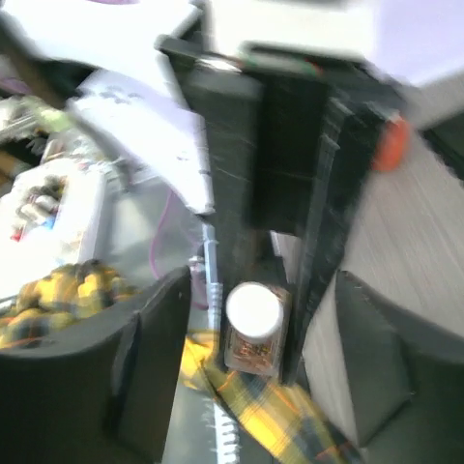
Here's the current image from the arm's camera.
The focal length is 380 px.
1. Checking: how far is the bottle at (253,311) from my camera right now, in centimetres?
It's roughly 11.6 cm from the lens.
